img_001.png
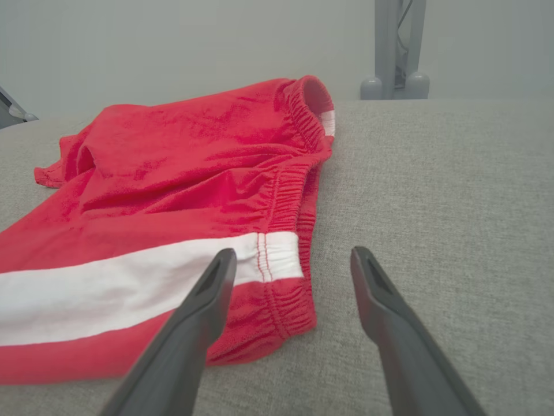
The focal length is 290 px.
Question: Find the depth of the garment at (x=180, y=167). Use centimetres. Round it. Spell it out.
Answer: Nineteen centimetres

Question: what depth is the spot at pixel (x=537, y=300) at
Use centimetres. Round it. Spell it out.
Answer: Eleven centimetres

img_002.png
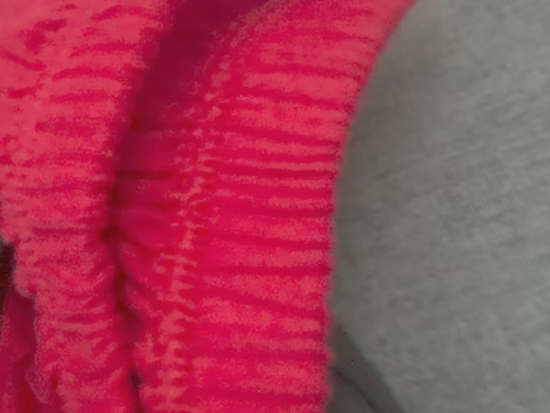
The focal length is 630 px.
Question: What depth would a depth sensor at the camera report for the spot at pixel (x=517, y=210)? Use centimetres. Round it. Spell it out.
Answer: Nine centimetres

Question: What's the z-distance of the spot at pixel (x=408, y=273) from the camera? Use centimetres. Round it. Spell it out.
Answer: Nine centimetres

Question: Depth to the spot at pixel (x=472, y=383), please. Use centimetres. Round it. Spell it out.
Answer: Eight centimetres

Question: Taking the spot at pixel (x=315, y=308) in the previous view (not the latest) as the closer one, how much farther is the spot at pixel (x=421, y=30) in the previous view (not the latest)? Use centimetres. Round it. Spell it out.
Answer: Twenty-eight centimetres

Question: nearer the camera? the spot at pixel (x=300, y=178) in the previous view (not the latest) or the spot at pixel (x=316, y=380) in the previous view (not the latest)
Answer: The spot at pixel (x=316, y=380) in the previous view (not the latest)

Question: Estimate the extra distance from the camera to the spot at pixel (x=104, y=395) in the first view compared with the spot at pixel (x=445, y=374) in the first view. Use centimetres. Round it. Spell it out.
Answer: Seven centimetres

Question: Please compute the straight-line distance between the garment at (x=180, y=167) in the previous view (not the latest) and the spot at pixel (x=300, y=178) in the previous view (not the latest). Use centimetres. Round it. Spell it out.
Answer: Nine centimetres

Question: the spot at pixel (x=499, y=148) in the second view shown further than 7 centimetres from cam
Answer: Yep

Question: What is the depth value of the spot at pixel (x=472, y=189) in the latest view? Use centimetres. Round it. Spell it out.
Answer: Nine centimetres

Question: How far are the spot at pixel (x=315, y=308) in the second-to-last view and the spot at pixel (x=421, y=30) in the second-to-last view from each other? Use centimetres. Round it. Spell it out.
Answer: Forty-seven centimetres

